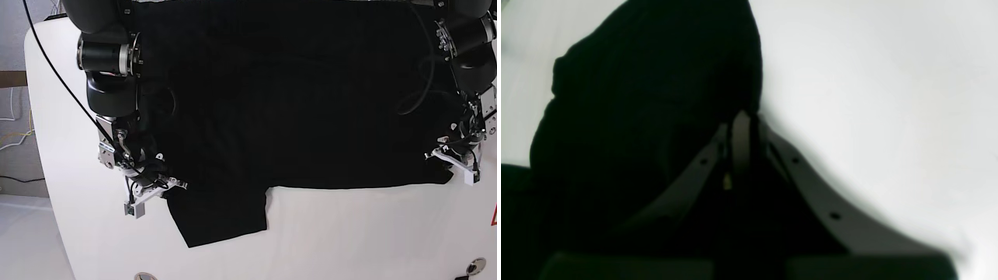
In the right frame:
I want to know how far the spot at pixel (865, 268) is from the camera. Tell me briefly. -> It's about 1.5 in away.
